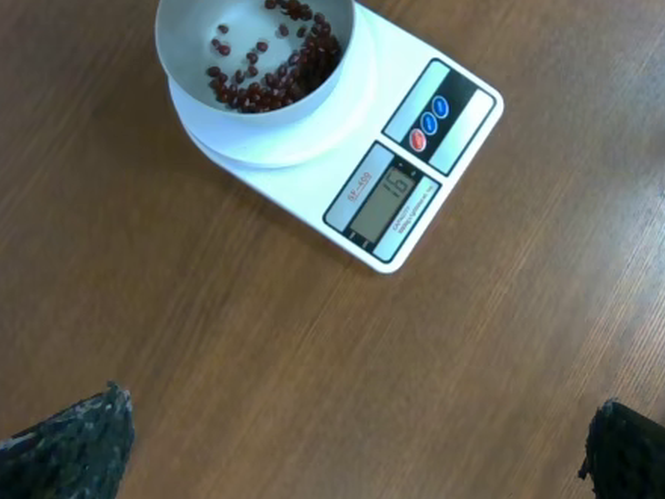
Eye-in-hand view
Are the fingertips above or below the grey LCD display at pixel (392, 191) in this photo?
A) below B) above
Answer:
A)
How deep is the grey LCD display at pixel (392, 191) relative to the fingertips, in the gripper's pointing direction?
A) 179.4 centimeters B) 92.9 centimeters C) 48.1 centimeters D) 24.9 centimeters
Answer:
D)
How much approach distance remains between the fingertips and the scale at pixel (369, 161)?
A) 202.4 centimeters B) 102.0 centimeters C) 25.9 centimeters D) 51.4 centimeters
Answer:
C)
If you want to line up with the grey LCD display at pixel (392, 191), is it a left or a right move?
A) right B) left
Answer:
A)
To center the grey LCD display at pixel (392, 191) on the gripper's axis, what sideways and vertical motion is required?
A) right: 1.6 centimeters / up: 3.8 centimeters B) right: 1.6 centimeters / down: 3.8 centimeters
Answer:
B)
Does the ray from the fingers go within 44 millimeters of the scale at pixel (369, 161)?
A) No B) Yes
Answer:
B)
